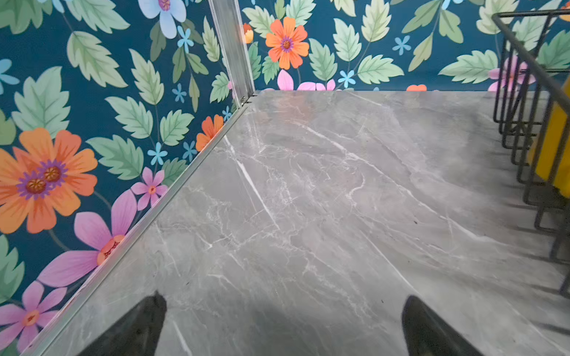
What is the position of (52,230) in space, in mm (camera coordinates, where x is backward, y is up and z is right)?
(-260, -52, -248)

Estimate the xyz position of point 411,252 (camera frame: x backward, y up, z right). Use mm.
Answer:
(-212, -59, 107)

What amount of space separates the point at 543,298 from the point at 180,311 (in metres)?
0.267

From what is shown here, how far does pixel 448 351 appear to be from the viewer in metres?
0.069

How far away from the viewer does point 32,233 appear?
244 mm

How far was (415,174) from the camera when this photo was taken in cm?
27.6

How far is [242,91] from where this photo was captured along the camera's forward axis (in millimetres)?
546

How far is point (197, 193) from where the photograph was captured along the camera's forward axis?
305 mm

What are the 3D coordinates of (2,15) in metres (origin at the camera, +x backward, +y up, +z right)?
(-0.207, 0.134, -0.247)

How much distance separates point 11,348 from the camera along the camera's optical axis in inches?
9.39

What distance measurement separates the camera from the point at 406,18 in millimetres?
390

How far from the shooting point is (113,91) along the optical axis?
304 mm

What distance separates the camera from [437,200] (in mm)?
247

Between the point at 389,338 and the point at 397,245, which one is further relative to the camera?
the point at 397,245

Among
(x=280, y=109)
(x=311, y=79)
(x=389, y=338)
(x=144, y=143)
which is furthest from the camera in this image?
(x=311, y=79)

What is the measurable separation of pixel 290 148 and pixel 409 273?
204 mm

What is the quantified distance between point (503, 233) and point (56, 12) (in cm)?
46.5

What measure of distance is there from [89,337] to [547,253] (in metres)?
0.369

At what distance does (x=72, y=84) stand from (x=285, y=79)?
0.360 metres

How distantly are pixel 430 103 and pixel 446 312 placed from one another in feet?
0.990

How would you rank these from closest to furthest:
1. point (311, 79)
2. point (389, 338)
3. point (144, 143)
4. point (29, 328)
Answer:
point (389, 338) < point (29, 328) < point (144, 143) < point (311, 79)

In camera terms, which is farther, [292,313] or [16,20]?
[16,20]

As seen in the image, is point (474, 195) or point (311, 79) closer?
point (474, 195)
